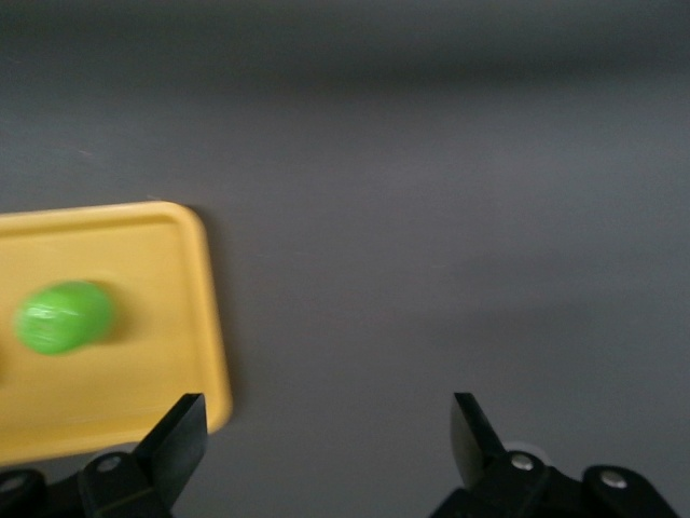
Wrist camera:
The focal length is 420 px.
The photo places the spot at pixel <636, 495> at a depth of 0.090 m.
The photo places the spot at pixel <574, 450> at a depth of 0.576 m.
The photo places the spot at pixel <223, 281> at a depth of 0.477 m.
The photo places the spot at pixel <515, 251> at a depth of 0.520 m.
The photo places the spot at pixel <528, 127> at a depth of 0.499 m.
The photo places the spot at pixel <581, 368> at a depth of 0.557 m.
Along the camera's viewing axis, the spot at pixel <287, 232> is 0.479 m out.
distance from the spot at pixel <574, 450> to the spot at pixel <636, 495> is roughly 0.587 m
